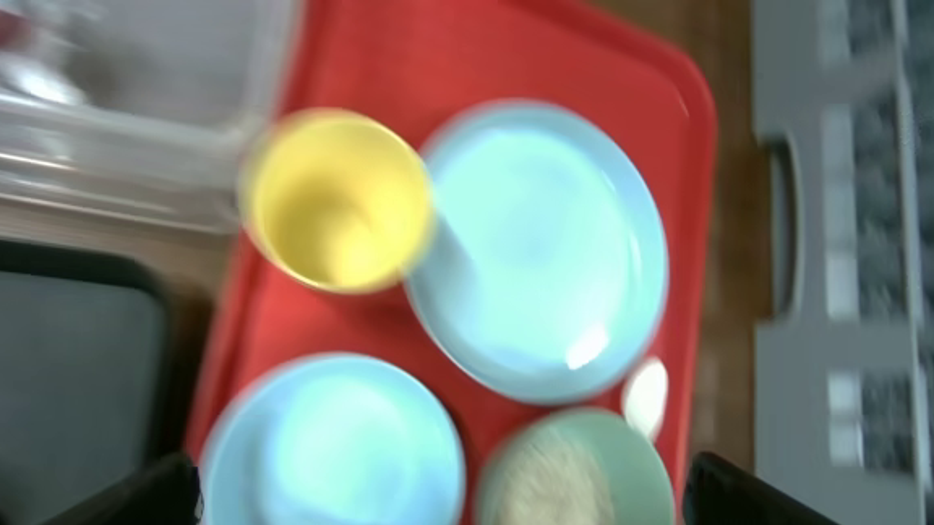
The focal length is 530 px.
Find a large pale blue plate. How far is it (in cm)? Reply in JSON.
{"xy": [537, 281], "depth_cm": 34.0}
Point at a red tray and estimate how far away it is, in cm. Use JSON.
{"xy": [404, 59], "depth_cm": 32.8}
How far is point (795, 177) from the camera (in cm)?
39.5
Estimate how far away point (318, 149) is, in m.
0.235
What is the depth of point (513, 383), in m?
0.318
